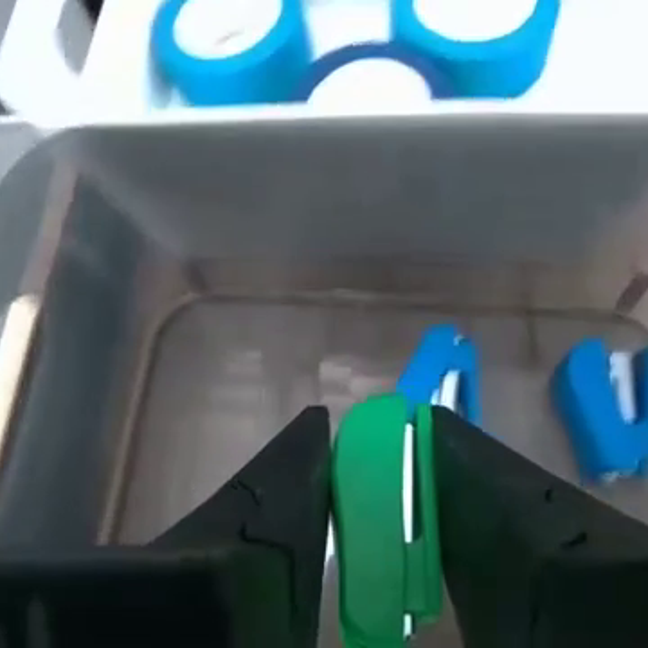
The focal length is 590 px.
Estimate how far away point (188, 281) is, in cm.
21.5
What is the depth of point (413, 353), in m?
0.194
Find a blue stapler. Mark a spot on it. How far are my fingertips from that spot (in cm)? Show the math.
Where the fingertips would meet: pixel (381, 431), depth ≈ 11.0 cm
Blue stapler: pixel (605, 384), depth ≈ 17.1 cm
Forward = object depth - fingertip depth = 17.1 - 11.0 = 6.1 cm
Right of the fingertips ≈ 7.2 cm
Down from the fingertips ≈ -0.3 cm
Distance = √(forward² + right² + down²) = √(6.1² + 7.2² + (-0.3)²) = 9.4 cm
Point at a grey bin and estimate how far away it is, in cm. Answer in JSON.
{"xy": [238, 258], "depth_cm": 21.3}
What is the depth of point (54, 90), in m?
0.165
